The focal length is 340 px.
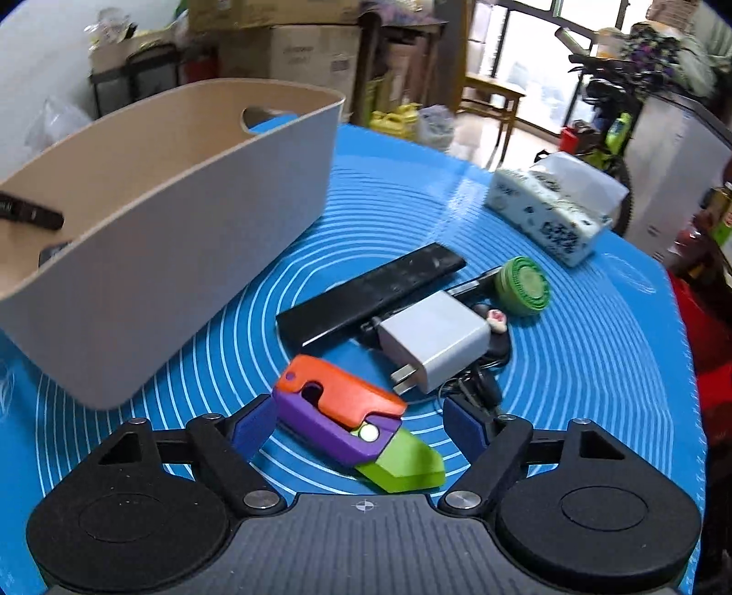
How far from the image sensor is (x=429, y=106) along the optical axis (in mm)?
1545

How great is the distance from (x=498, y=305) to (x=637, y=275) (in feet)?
0.861

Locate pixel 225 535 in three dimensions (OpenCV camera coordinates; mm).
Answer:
(-23, 36, 46)

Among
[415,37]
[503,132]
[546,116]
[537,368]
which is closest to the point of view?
[537,368]

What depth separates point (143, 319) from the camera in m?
0.154

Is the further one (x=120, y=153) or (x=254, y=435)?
(x=120, y=153)

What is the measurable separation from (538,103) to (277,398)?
3147 millimetres

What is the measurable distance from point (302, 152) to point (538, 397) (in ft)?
0.770

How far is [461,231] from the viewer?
330 millimetres

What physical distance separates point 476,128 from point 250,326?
2.413 metres

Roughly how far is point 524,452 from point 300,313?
0.170 m

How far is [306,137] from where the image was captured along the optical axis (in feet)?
0.662

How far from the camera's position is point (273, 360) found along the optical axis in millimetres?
212

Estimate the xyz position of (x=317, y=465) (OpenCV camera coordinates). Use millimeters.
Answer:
(-25, 78, 173)

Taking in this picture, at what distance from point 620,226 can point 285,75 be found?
4.192 feet

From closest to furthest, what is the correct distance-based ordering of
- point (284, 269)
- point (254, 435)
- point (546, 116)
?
1. point (254, 435)
2. point (284, 269)
3. point (546, 116)

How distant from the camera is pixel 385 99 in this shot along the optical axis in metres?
1.288

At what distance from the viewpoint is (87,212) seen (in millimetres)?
233

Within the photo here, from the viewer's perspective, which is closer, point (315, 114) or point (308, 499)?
point (308, 499)

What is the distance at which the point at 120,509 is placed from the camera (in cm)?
4.5

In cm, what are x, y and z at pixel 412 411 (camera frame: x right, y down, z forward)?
(2.9, 5.4, 19.9)

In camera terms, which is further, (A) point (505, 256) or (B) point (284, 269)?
(A) point (505, 256)

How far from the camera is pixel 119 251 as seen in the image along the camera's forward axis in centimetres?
11.7
